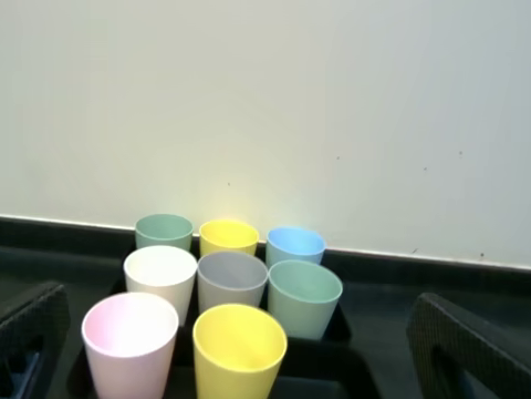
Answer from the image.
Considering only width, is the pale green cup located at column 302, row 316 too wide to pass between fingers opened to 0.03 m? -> yes
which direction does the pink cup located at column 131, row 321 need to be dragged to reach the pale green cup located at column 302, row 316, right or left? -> right
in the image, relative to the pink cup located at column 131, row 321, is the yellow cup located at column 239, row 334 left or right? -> right
